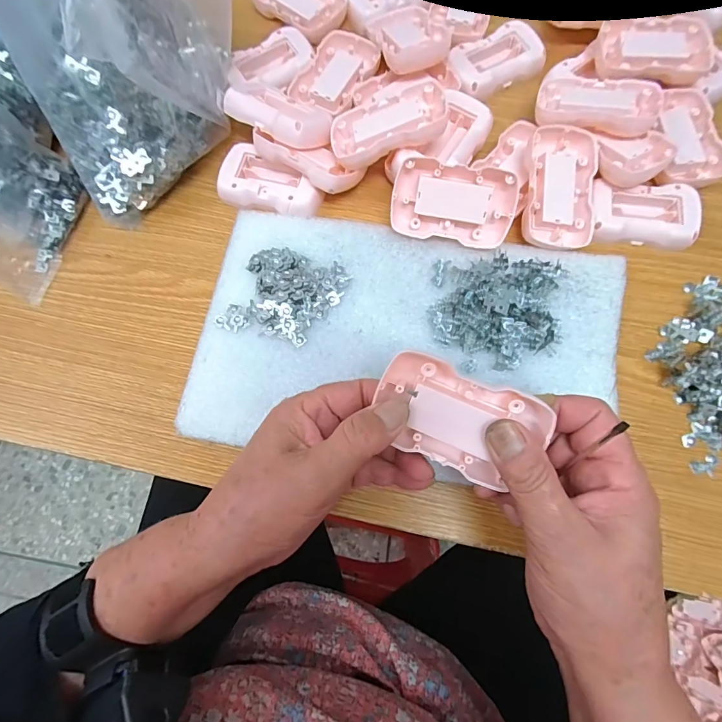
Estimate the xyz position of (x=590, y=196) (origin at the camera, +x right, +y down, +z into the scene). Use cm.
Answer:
(17.8, -12.7, 31.4)

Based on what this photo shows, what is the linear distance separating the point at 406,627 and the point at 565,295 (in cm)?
30.6

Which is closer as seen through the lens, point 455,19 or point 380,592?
point 455,19

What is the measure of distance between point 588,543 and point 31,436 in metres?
0.371

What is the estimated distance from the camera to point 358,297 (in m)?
0.306

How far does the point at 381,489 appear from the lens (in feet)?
0.906

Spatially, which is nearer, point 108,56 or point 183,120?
point 108,56

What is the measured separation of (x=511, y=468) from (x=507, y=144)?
0.932 ft

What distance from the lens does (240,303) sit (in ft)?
1.006

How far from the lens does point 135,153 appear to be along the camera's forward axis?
0.996 feet

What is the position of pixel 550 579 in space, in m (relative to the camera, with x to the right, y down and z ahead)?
(0.086, 0.099, 0.177)

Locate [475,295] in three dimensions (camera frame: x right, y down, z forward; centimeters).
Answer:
(8.2, -4.7, 28.9)

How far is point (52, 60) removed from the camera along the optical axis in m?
0.265

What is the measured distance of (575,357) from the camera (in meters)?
0.288

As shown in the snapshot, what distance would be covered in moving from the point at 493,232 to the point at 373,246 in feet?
0.303

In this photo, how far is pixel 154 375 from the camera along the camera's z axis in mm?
305

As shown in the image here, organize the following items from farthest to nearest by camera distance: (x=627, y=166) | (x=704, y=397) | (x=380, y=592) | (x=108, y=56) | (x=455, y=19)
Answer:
(x=380, y=592), (x=455, y=19), (x=627, y=166), (x=704, y=397), (x=108, y=56)

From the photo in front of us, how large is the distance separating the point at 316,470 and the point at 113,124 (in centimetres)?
30.2

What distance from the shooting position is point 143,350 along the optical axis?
312 mm

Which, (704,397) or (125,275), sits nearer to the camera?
(704,397)

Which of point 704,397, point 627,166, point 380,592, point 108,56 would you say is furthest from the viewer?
point 380,592

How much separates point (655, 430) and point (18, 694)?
1.360ft

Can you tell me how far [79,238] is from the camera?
344 mm
